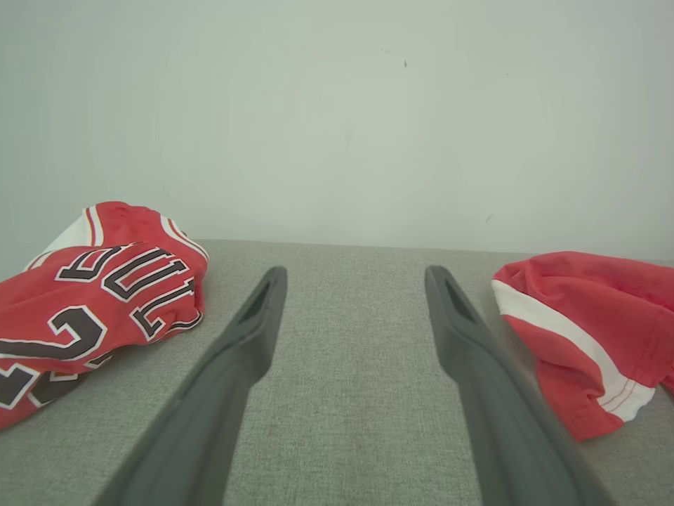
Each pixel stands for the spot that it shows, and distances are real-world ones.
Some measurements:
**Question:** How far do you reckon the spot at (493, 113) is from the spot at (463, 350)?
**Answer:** 59 cm

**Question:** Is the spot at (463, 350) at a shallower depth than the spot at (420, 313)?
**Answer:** yes

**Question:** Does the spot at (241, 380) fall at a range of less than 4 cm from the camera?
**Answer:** no

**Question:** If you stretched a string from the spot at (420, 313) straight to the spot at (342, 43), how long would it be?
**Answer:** 44 cm

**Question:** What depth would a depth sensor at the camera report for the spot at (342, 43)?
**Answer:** 53 cm

